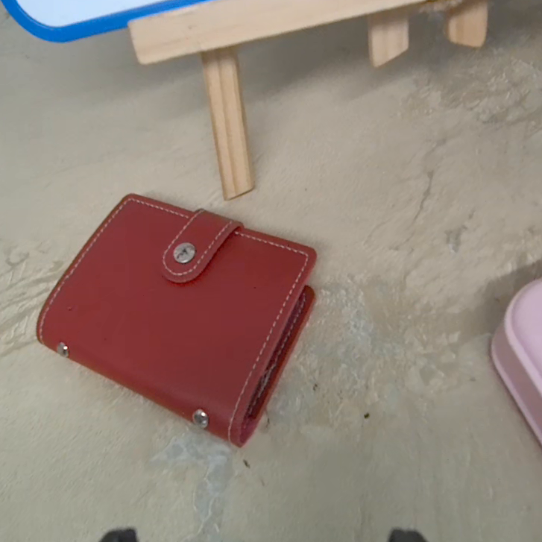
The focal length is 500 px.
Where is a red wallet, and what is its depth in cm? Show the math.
Pixel: (181, 301)
Opposite edges: (137, 391), (224, 217)
Size in pixels = √((224 - 137)² + (391 - 217)²) = 195 px
Physical size ≈ 8.0 cm
Depth = focal length · physical size / size in pixels = 500 · 8.0 / 195 = 20.5 cm
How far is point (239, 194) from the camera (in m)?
0.250
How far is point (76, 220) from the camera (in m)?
0.272
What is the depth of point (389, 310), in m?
0.210
